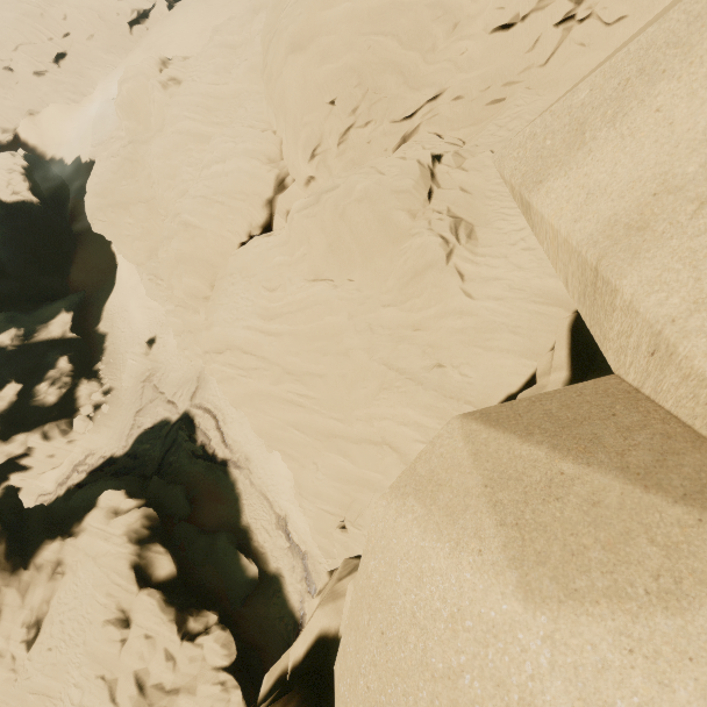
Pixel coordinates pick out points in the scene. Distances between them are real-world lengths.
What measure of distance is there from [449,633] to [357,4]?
2153cm

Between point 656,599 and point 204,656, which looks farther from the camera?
point 204,656

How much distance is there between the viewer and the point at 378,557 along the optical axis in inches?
49.4

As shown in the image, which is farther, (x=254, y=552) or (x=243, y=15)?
(x=243, y=15)

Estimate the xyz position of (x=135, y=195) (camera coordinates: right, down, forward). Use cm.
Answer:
(-1959, -1411, 3325)

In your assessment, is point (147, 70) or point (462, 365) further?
point (147, 70)

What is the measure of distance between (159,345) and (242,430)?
52.5 feet

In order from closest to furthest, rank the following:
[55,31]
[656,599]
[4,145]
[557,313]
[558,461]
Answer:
[656,599], [558,461], [557,313], [55,31], [4,145]

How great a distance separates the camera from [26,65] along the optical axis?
64358 mm

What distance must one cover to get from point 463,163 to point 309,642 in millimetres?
16048

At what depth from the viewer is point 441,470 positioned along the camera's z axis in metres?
1.18

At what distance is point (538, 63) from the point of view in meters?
14.8

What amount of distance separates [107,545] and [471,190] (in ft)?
90.9

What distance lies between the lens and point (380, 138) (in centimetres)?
1886

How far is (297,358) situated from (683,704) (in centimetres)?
1853

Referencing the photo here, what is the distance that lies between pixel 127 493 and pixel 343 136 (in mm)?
26882

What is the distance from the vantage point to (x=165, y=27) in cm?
6137

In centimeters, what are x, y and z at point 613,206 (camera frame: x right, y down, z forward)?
(60, -34, 87)

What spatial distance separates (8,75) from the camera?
6610 centimetres

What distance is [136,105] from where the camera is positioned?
101ft

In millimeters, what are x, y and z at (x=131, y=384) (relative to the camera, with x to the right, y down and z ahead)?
(-22736, 3178, 37789)

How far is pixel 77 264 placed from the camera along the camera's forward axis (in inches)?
1950

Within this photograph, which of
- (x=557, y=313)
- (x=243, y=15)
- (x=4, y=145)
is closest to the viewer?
(x=557, y=313)
